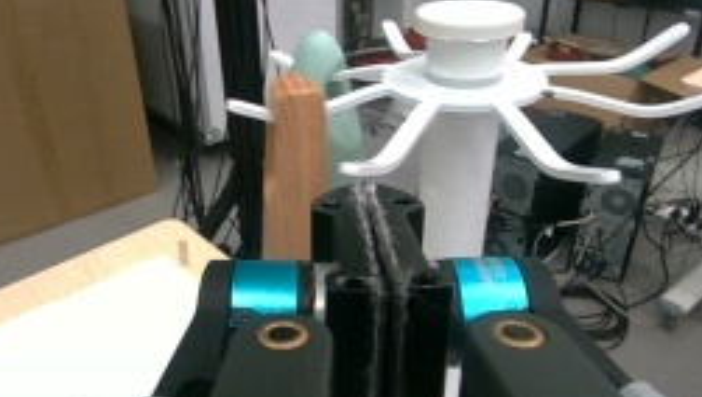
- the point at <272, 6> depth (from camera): 2.35 m
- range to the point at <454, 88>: 0.15 m
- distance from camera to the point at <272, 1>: 2.34 m
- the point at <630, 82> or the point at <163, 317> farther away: the point at <630, 82>
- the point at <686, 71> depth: 2.52 m
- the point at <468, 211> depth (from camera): 0.17 m
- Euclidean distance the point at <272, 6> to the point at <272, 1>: 0.02 m
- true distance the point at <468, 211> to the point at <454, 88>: 0.03 m
